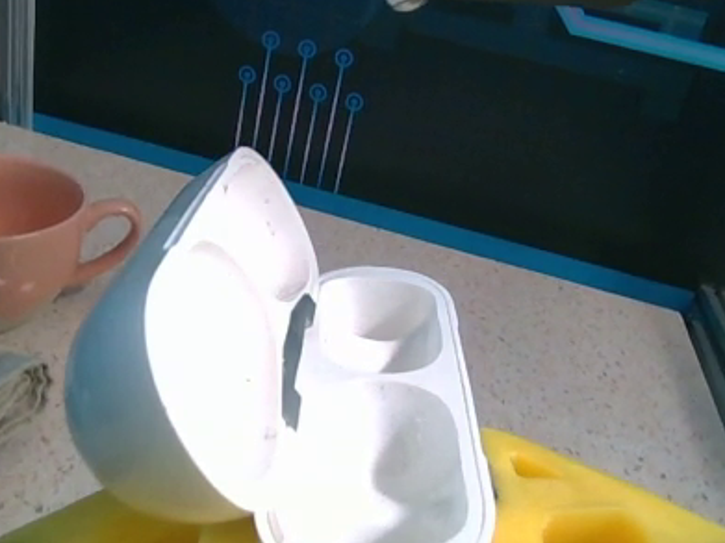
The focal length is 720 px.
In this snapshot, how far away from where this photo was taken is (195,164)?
70.4 centimetres

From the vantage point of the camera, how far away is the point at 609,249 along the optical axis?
693 millimetres

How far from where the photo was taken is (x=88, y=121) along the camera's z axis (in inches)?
29.61

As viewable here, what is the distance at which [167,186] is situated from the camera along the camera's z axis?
649mm

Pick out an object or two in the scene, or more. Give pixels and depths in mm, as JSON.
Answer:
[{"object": "white charging case", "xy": [325, 456], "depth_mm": 70}]

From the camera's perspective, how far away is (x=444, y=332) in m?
0.091

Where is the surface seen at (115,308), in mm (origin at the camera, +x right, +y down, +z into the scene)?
(-20, 3, 60)

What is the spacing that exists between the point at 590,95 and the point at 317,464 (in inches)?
24.73

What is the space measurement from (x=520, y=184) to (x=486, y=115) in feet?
0.242

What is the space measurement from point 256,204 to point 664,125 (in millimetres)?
625

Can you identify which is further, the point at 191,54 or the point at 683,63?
the point at 191,54

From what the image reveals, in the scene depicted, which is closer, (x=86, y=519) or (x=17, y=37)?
(x=86, y=519)

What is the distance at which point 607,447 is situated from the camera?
45.0cm

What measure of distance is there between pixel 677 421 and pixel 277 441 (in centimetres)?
48.0

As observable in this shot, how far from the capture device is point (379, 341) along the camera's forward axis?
0.323ft

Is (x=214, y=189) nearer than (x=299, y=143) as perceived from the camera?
Yes

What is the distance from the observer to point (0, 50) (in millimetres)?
704

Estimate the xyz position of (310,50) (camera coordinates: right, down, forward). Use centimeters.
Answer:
(-4.9, -20.9, 67.0)
